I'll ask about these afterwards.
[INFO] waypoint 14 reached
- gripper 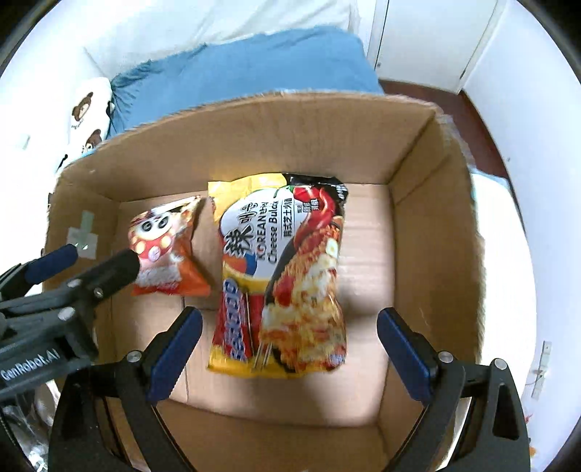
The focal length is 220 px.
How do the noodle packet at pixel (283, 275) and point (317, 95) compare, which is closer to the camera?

Point (317, 95).

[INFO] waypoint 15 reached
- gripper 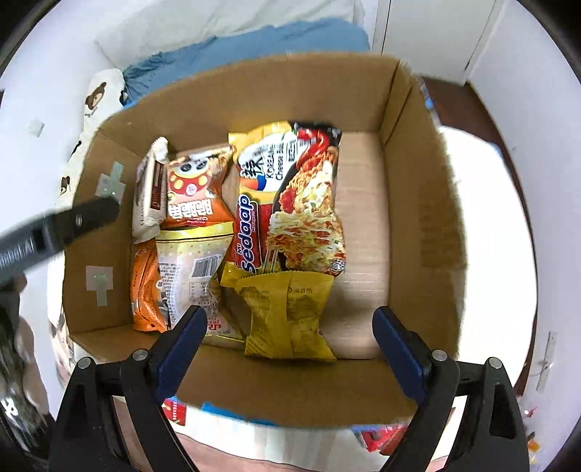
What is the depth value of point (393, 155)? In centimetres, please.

20.1 cm.

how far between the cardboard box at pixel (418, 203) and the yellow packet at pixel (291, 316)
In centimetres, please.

14.4 cm.

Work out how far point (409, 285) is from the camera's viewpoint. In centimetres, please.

17.4 cm.

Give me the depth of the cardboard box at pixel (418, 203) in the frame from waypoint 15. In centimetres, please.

16.0 cm.

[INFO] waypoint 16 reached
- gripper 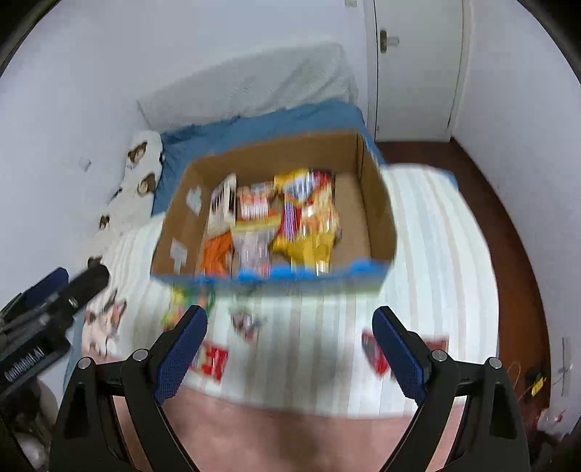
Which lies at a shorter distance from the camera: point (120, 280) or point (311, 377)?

Point (311, 377).

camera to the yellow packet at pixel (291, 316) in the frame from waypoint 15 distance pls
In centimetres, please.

18.6 cm.

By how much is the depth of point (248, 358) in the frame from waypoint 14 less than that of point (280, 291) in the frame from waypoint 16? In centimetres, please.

14.5 cm.

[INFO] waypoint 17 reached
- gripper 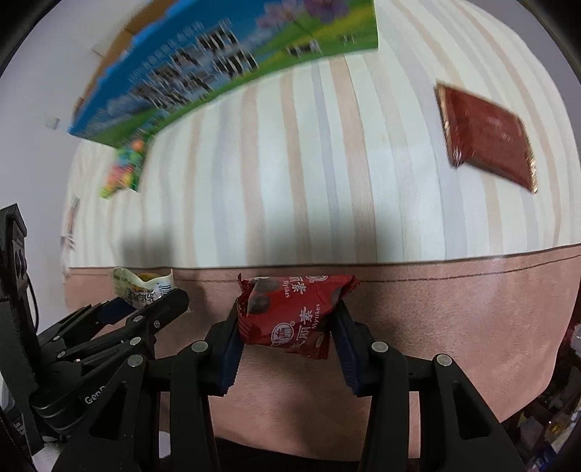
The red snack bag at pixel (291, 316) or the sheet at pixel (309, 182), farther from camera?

The sheet.

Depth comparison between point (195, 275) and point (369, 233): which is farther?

Point (195, 275).

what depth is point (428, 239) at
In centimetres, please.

13.8 cm.

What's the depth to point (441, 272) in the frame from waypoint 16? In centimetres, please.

32.2 cm.

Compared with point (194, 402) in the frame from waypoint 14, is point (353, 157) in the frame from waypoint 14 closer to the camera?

Yes.

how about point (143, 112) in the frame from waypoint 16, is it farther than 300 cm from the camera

No.

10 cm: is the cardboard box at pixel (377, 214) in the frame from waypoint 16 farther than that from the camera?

Yes.

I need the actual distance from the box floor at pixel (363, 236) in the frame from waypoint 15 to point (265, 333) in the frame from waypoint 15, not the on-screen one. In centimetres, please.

13.6 cm.

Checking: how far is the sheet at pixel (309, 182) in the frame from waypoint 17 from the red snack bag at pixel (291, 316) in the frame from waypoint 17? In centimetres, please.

10.9 cm.

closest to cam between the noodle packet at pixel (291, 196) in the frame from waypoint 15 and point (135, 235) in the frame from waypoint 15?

The noodle packet at pixel (291, 196) in the frame from waypoint 15.

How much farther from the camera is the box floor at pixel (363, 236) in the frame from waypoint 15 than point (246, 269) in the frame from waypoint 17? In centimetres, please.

3.6 cm.

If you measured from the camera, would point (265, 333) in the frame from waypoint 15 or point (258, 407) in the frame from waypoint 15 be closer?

Point (258, 407) in the frame from waypoint 15.

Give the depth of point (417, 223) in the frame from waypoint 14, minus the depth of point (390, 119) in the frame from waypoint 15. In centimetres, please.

-3.3 cm.

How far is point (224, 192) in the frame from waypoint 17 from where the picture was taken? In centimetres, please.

19.1 cm.

